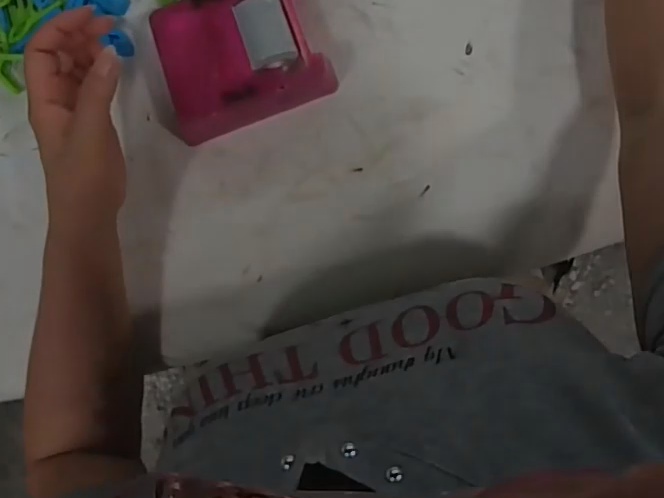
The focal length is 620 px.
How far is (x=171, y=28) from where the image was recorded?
39.7 cm

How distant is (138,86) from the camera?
1.436ft

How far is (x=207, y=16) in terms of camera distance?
39.6cm

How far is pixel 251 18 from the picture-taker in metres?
0.399

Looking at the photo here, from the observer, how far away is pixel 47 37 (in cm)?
32.8

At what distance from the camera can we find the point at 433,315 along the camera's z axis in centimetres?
32.4

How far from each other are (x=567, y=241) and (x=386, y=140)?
153 millimetres

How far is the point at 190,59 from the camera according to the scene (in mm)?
395

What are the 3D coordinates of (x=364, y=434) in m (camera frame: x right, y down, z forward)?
(0.014, 0.083, 0.266)

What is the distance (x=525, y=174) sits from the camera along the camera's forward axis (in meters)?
0.431

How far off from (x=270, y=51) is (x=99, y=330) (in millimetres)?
219

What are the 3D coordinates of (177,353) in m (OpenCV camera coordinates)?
(-0.113, 0.078, 0.439)

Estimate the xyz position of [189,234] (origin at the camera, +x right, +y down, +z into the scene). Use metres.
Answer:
(-0.103, -0.009, 0.437)

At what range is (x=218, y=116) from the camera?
40.5cm
